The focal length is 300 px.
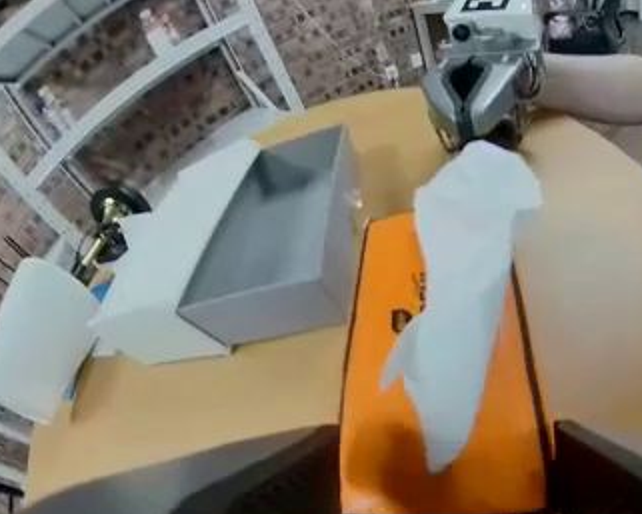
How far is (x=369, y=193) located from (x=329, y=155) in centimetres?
8.2

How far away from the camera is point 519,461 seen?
0.076m

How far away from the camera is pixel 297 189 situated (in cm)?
39.7

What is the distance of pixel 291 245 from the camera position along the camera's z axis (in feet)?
1.082

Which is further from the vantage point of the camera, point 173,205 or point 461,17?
point 173,205

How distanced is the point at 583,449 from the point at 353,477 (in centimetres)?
8.6

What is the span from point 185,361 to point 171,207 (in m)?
0.191

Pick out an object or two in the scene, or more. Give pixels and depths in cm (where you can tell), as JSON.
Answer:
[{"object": "tissue", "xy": [467, 273]}, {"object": "box", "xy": [447, 491], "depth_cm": 8.4}, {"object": "paper roll", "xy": [37, 335]}]

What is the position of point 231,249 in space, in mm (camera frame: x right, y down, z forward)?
(-94, -9, 331)

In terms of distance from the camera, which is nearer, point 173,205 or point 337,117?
point 173,205

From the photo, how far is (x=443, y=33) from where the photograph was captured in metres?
1.778

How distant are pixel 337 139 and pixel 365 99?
0.252m

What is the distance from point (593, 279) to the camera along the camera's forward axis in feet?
0.486

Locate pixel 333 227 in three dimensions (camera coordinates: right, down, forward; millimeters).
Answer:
(9, -24, 248)

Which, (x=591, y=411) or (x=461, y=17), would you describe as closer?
(x=591, y=411)

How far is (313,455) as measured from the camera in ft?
0.318

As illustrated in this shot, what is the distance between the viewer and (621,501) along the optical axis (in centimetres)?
3.7

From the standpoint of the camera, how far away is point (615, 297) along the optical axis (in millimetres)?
132
